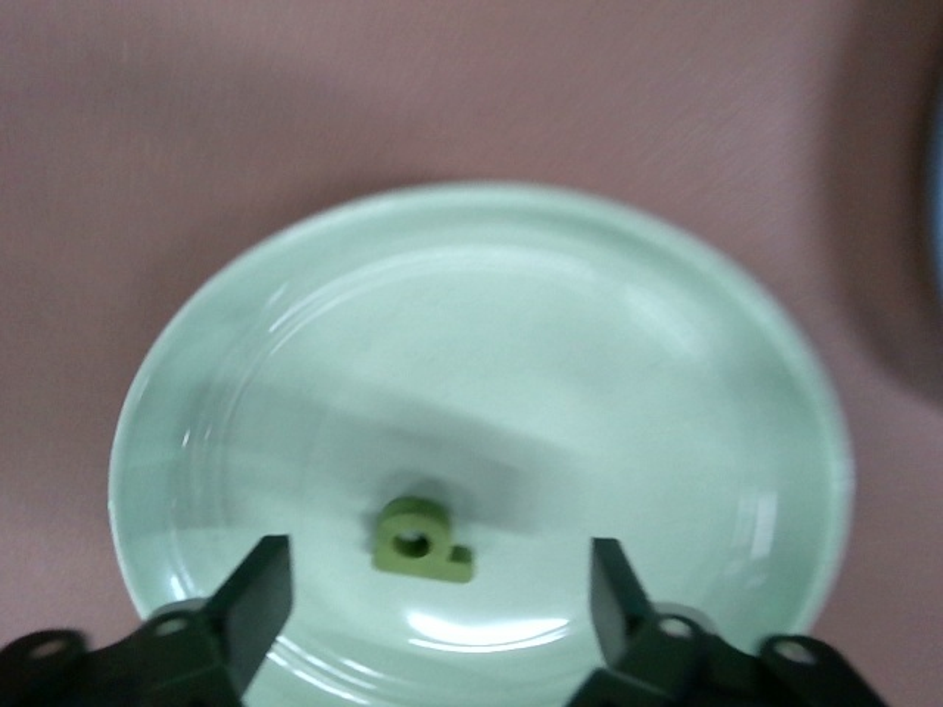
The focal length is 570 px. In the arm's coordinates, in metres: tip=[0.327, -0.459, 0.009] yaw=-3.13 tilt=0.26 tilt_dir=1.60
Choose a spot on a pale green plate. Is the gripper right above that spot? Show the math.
Pale green plate: at (486, 323)
Going straight down, the gripper lands at: (441, 561)
Gap right in the picture ≈ 0.014 m
Gap up in the picture ≈ 0.071 m
Picture right, in the arm's axes = (cos(yaw), sin(yaw)) = (cos(-3.13), sin(-3.13)) = (-1.000, -0.012)
Picture up, in the arm's axes = (-sin(yaw), cos(yaw)) = (0.012, -1.000)
Move = gap right · picture right + gap up · picture up = 0.014 · (-1.000, -0.012) + 0.071 · (0.012, -1.000) = (-0.013, -0.071) m
Goal = tip + move = (0.327, -0.459) + (-0.013, -0.071) = (0.314, -0.530) m
Length of the move = √((-0.013)² + (-0.071)²) = 0.072 m
Lined up (within 0.02 m)? 0.072 ≥ 0.02, so no
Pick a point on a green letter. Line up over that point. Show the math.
Green letter: at (420, 536)
Going straight down, the gripper lands at: (441, 561)
Gap right in the picture ≈ -0.007 m
Gap up in the picture ≈ 0.003 m
Picture right, in the arm's axes = (cos(yaw), sin(yaw)) = (cos(-3.13), sin(-3.13)) = (-1.000, -0.012)
Picture up, in the arm's axes = (-sin(yaw), cos(yaw)) = (0.012, -1.000)
Move = gap right · picture right + gap up · picture up = -0.007 · (-1.000, -0.012) + 0.003 · (0.012, -1.000) = (0.007, -0.003) m
Goal = tip + move = (0.327, -0.459) + (0.007, -0.003) = (0.334, -0.462) m
Length of the move = √(0.007² + (-0.003)²) = 0.008 m
Lined up already (within 0.02 m)? 0.008 < 0.02, so yes
